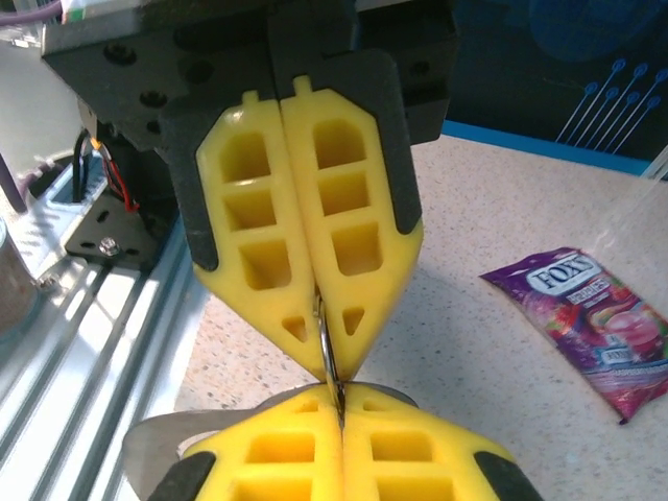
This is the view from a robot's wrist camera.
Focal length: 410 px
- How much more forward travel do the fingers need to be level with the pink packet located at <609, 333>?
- 21.5 centimetres
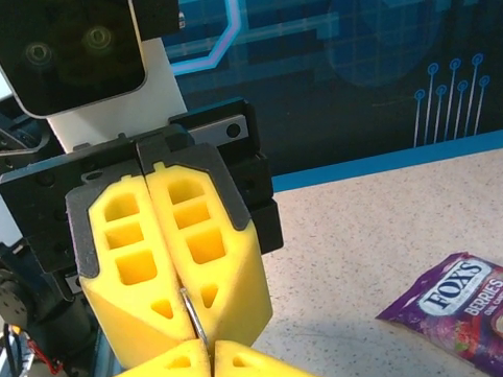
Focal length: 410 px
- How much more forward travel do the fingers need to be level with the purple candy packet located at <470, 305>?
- 23.7 centimetres
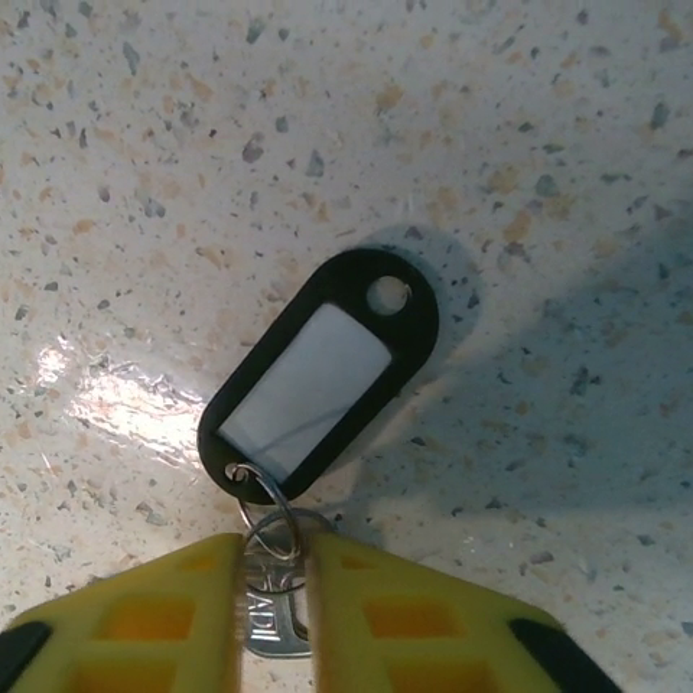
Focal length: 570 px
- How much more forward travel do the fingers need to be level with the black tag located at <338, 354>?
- 1.3 centimetres
